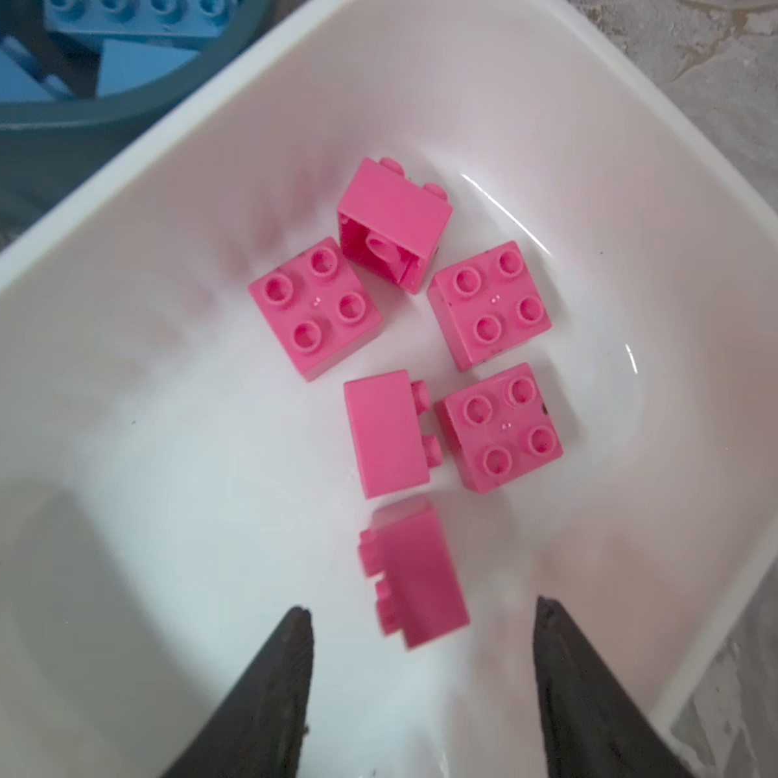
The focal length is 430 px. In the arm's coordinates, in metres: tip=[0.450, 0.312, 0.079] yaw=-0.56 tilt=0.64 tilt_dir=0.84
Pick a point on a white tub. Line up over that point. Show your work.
White tub: at (666, 169)
Spot straight below the gripper: (399, 590)
Gap right in the image: about 0.068 m
Gap up in the image: about 0.105 m
Image right, in the arm's axes = (cos(yaw), sin(yaw)) = (cos(-0.56), sin(-0.56)) = (0.847, -0.531)
Image up, in the arm's axes = (-sin(yaw), cos(yaw)) = (0.531, 0.847)
Move = gap right * image right + gap up * image up = 0.068 * (0.847, -0.531) + 0.105 * (0.531, 0.847) = (0.113, 0.053) m
New position = tip + move = (0.450, 0.312) + (0.113, 0.053) = (0.563, 0.365) m
Length of the move = sqrt(0.113^2 + 0.053^2) = 0.125 m
Lined up to begin with (within 0.02 m)? 0.125 >= 0.02, so no
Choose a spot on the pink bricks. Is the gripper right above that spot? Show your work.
Pink bricks: at (314, 306)
Spot straight below the gripper: (399, 590)
Gap right in the image: about -0.027 m
Gap up in the image: about 0.079 m
Image right, in the arm's axes = (cos(yaw), sin(yaw)) = (cos(-0.56), sin(-0.56)) = (0.847, -0.531)
Image up, in the arm's axes = (-sin(yaw), cos(yaw)) = (0.531, 0.847)
Move = gap right * image right + gap up * image up = -0.027 * (0.847, -0.531) + 0.079 * (0.531, 0.847) = (0.019, 0.081) m
New position = tip + move = (0.450, 0.312) + (0.019, 0.081) = (0.469, 0.393) m
Length of the move = sqrt(0.019^2 + 0.081^2) = 0.083 m
Lined up (within 0.02 m)? 0.083 >= 0.02, so no
